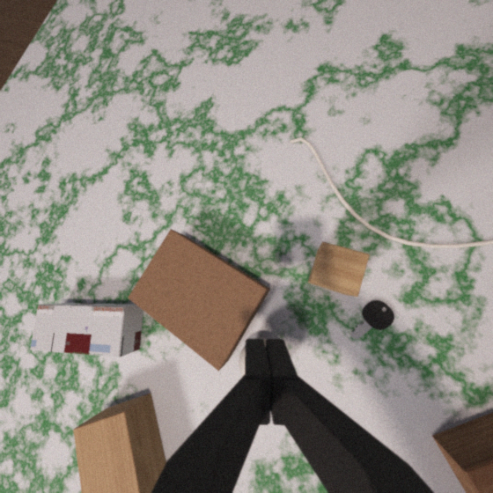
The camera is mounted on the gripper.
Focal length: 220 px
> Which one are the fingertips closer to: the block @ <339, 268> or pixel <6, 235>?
the block @ <339, 268>
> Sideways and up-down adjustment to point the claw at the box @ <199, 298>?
2.1 inches to the left; 0.4 inches up
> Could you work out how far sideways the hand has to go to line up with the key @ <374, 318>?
4.0 inches to the right
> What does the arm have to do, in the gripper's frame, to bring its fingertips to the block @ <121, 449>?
4.6 inches to the left; 4.5 inches down; 2.7 inches forward
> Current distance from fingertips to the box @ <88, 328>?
about 8.0 inches
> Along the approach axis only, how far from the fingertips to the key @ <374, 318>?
about 3.0 inches
